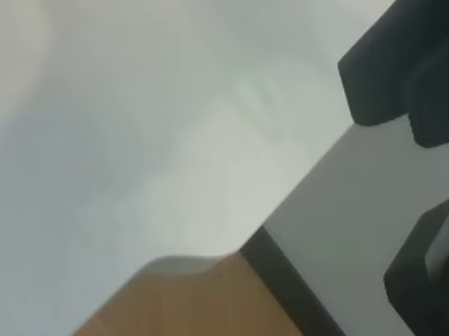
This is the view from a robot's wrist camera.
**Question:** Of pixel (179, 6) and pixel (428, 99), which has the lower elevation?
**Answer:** pixel (179, 6)

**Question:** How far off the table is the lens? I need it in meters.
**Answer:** 0.266 m

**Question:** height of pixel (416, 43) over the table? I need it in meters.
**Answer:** 0.123 m

